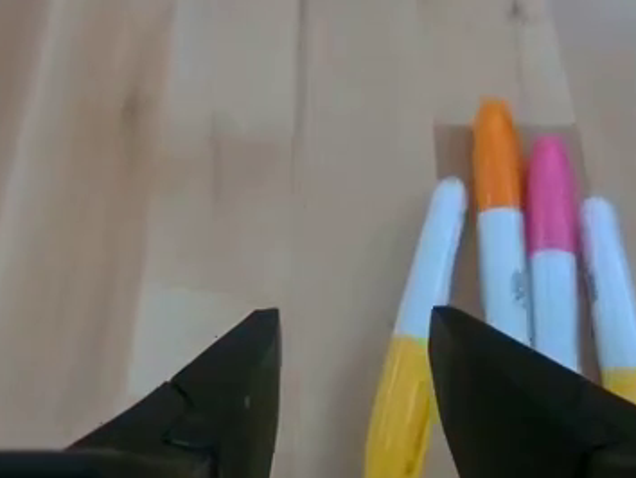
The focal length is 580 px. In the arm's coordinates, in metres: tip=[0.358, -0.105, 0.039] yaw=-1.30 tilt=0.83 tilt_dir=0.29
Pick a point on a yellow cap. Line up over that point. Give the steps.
Yellow cap: at (401, 412)
Going straight down, the gripper lands at: (351, 393)
Offset right in the image ≈ 0.011 m
Offset up in the image ≈ -0.007 m
Image right, in the arm's axes = (cos(yaw), sin(yaw)) = (cos(-1.30), sin(-1.30)) = (0.267, -0.964)
Image up, in the arm's axes = (-sin(yaw), cos(yaw)) = (0.964, 0.267)
Move = offset right × image right + offset up × image up = 0.011 × (0.267, -0.964) + (-0.007) × (0.964, 0.267) = (-0.004, -0.012) m
Goal = tip + move = (0.358, -0.105) + (-0.004, -0.012) = (0.354, -0.117) m
Distance to move = √((-0.004)² + (-0.012)²) = 0.013 m
Lined up to begin with (within 0.02 m)? 0.013 < 0.02, so yes
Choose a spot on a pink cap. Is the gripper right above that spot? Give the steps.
Pink cap: at (552, 223)
Going straight down, the gripper lands at: (351, 393)
Offset right in the image ≈ 0.057 m
Offset up in the image ≈ 0.043 m
Image right, in the arm's axes = (cos(yaw), sin(yaw)) = (cos(-1.30), sin(-1.30)) = (0.267, -0.964)
Image up, in the arm's axes = (-sin(yaw), cos(yaw)) = (0.964, 0.267)
Move = offset right × image right + offset up × image up = 0.057 × (0.267, -0.964) + 0.043 × (0.964, 0.267) = (0.057, -0.043) m
Goal = tip + move = (0.358, -0.105) + (0.057, -0.043) = (0.415, -0.148) m
Distance to move = √(0.057² + (-0.043)²) = 0.071 m
Lined up (within 0.02 m)? 0.071 ≥ 0.02, so no
